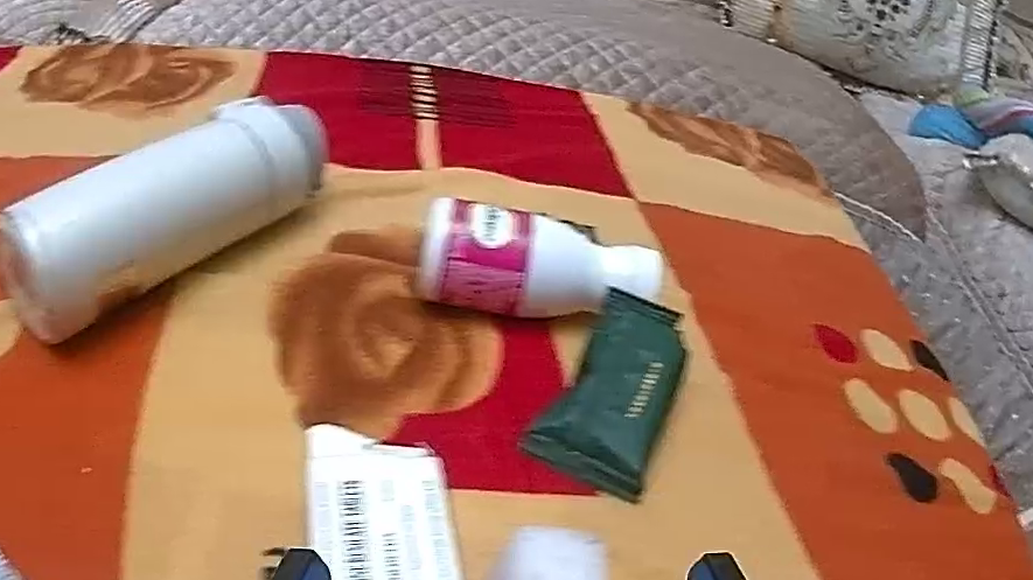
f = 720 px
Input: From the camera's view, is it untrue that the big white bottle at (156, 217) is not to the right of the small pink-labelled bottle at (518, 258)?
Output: no
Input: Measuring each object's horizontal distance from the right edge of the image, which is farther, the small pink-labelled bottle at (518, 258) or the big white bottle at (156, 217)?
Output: the big white bottle
